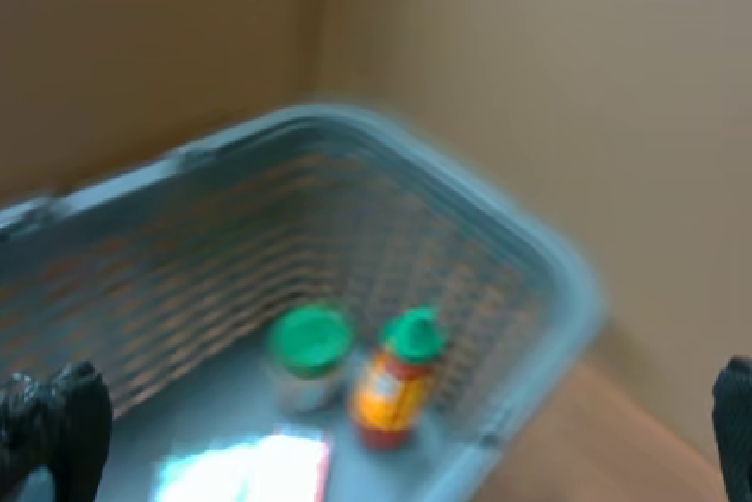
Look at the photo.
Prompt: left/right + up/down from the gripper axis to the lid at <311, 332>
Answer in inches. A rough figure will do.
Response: Left 4 inches; down 10 inches

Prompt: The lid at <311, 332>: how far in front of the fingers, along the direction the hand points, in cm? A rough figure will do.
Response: 33 centimeters

